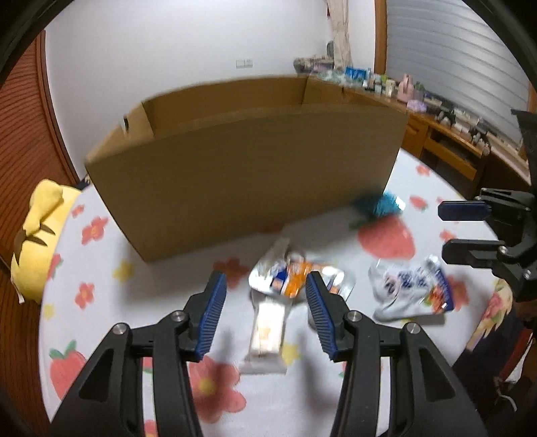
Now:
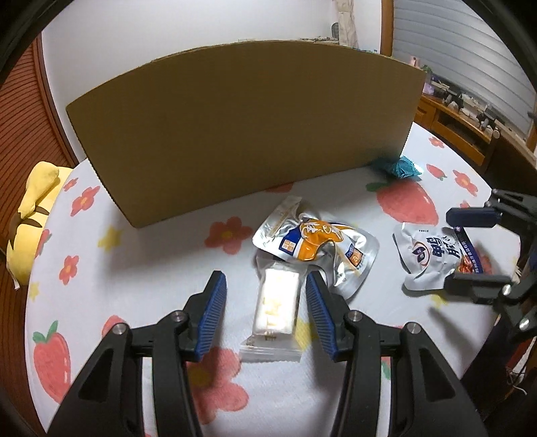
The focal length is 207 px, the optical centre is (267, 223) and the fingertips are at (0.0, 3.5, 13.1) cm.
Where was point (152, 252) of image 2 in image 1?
[163, 286]
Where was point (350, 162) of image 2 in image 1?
[335, 204]
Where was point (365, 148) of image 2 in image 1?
[351, 188]
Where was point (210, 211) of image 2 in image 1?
[213, 250]
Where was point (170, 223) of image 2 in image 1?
[178, 260]
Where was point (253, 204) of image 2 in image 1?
[249, 245]
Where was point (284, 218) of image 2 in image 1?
[274, 259]
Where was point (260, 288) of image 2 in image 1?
[254, 317]
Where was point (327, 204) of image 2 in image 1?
[312, 244]
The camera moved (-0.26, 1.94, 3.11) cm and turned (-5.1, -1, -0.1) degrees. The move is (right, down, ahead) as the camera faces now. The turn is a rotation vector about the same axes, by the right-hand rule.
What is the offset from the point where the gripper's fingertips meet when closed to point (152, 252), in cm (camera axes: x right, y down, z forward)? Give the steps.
In image 1: (163, 286)
Lens distortion: too large to triangulate
Depth: about 14.3 cm
Right of the camera: about -9.0 cm
Down from the camera: about 2.3 cm
From the fingertips = (right, down, depth) - fingertips = (-9.0, 2.3, 14.3) - (0.0, 3.5, 13.1) = (-9.0, -1.2, 1.2) cm
Between the fingers? no
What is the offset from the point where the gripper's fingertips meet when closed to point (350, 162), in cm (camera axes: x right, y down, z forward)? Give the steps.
In image 1: (335, 204)
Lens distortion: too large to triangulate
Depth: about 18.9 cm
Right of the camera: about 8.3 cm
Down from the camera: about -6.1 cm
From the fingertips = (right, down, depth) - fingertips = (8.3, -6.1, 18.9) - (0.0, 3.5, 13.1) = (8.3, -9.6, 5.8) cm
Between the fingers? no
